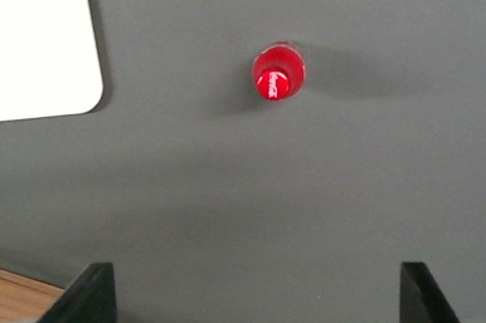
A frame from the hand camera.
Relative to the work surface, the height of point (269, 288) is 0 mm.
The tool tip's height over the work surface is 434 mm.
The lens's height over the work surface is 576 mm.
